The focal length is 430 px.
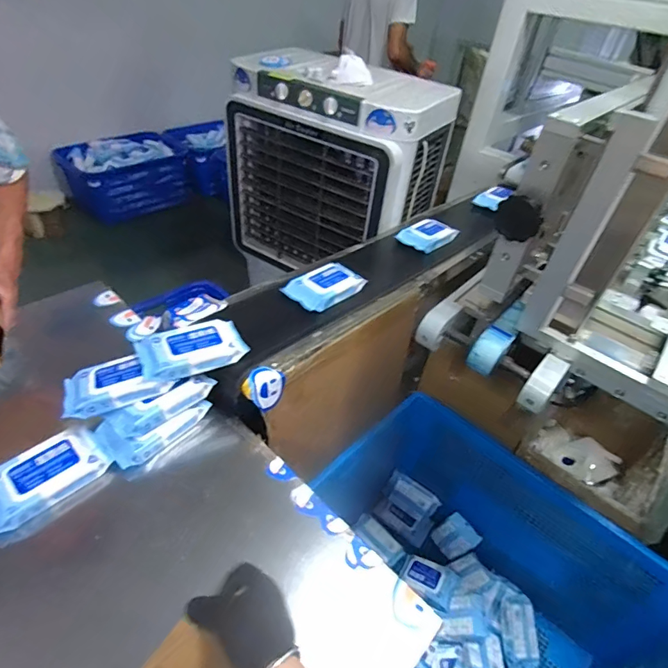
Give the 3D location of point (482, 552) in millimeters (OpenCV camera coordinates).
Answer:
(445, 657, 1293)

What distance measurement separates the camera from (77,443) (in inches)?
28.45

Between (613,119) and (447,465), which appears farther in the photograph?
(447,465)

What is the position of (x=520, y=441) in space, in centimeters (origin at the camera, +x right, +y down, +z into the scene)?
(54.7, 31.4, 126.1)

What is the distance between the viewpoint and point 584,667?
1112 mm

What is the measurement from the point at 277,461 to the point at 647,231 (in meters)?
1.012

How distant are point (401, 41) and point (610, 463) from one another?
6.320 feet

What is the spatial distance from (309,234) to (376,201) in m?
0.331

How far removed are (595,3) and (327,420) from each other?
1.656 metres

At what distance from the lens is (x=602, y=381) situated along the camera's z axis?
744 millimetres

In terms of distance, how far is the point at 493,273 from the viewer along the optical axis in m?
0.767

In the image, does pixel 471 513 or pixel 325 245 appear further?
pixel 325 245

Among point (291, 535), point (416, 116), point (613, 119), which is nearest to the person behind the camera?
point (613, 119)

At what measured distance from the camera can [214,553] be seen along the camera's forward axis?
0.665m

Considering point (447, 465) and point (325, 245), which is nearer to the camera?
point (447, 465)

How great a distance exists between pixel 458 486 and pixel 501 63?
157.9 cm

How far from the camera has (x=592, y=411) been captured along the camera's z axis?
156.4cm

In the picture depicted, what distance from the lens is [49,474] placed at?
677mm

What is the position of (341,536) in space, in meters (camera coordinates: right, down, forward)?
(0.012, 0.326, 0.692)

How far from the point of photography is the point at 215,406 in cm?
84.2

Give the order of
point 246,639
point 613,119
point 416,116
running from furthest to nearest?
point 416,116
point 613,119
point 246,639

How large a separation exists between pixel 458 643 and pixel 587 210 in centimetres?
111.9

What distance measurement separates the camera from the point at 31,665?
54.9 cm
